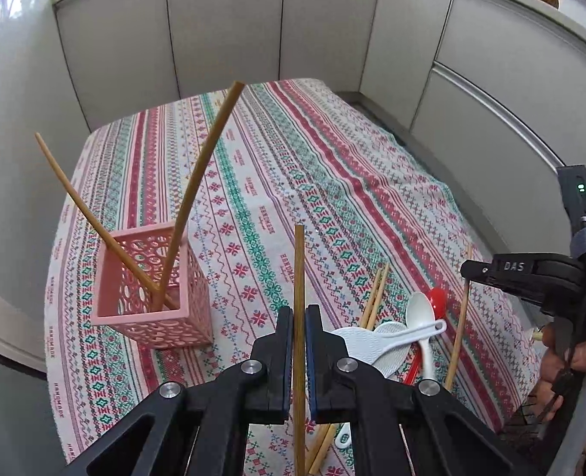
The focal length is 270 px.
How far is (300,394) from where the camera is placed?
0.356 feet

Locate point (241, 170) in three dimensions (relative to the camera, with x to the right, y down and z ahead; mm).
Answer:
(-78, -102, 383)

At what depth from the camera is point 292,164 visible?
39.4cm

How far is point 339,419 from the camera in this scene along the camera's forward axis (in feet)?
0.211

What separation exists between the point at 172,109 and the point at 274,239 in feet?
1.395

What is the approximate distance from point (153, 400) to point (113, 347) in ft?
0.758

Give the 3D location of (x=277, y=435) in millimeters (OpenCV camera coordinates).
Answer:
(-15, 176, 188)

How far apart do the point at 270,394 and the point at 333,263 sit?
235 millimetres

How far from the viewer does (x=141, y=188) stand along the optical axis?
354 mm

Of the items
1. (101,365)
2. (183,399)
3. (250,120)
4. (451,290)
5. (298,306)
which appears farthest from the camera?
(250,120)

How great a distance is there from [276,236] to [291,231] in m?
0.020

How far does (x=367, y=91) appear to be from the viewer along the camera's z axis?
1.075 metres

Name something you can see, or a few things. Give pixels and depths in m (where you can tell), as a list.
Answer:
- white rice paddle [376, 339]: 0.242 m
- pink perforated holder [152, 296]
- white spoon [421, 309]: 0.258 m
- wooden chopstick [299, 275]

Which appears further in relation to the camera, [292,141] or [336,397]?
[292,141]

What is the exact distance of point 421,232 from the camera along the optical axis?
0.327 meters

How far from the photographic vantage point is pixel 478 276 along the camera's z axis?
0.674ft

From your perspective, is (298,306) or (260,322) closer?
(298,306)

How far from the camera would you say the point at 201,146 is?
1.361 feet
